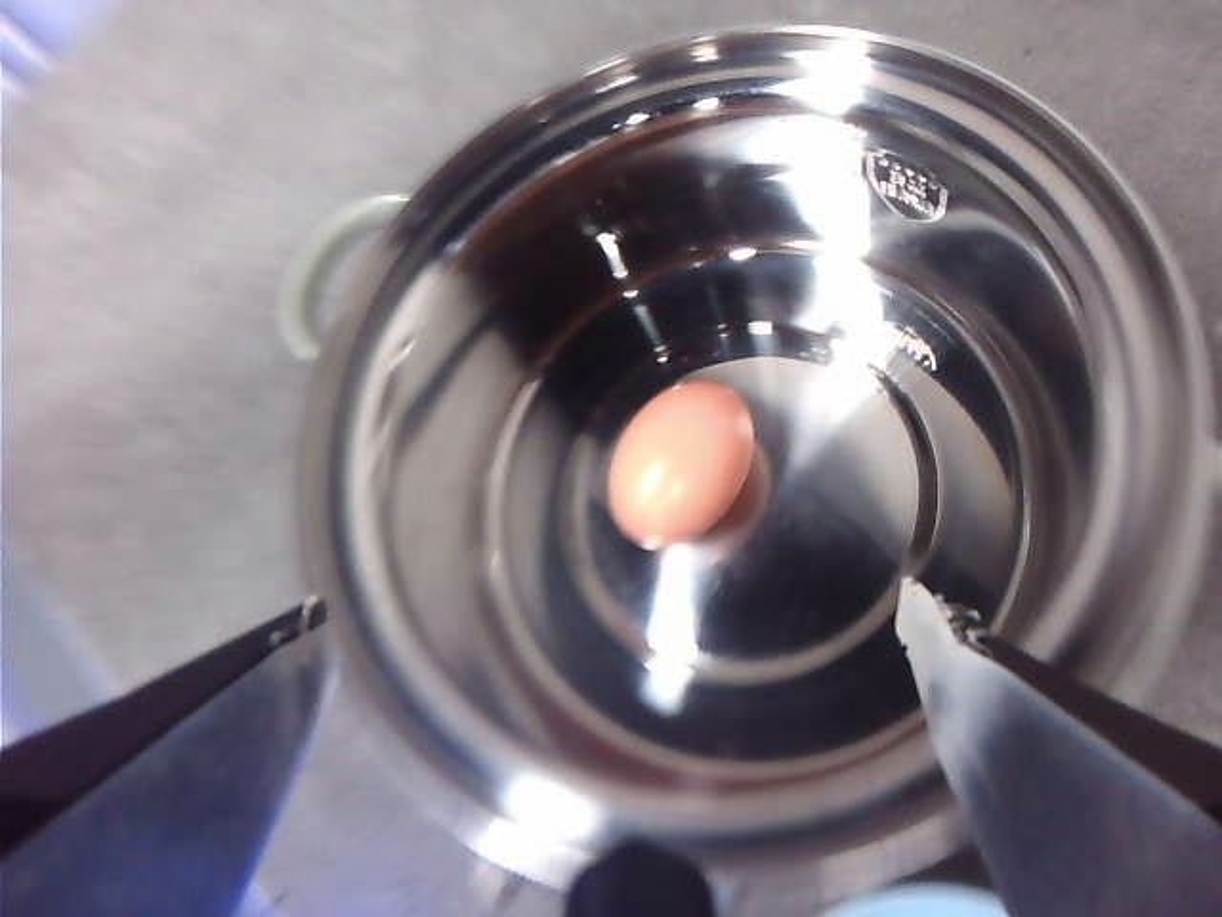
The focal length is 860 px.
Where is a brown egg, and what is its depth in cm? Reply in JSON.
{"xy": [680, 459], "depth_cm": 27.1}
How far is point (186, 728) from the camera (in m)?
0.091
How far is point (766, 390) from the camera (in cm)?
33.9
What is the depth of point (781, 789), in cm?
19.5
